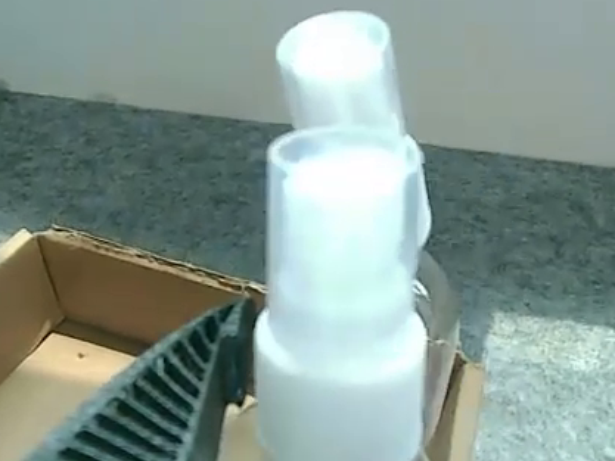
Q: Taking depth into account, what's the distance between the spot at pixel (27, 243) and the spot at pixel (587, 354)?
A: Around 0.198 meters
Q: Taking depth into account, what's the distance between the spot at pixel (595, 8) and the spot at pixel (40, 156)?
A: Around 0.266 meters
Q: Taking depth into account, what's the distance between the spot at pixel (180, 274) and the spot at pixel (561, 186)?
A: Around 0.196 meters
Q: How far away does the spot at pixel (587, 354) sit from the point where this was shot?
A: Around 0.242 meters
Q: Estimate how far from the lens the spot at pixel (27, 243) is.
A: Around 0.219 meters
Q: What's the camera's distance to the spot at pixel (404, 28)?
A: Around 0.307 meters
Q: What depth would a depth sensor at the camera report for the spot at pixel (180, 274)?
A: Around 0.213 meters
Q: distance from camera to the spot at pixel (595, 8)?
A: Around 0.285 meters
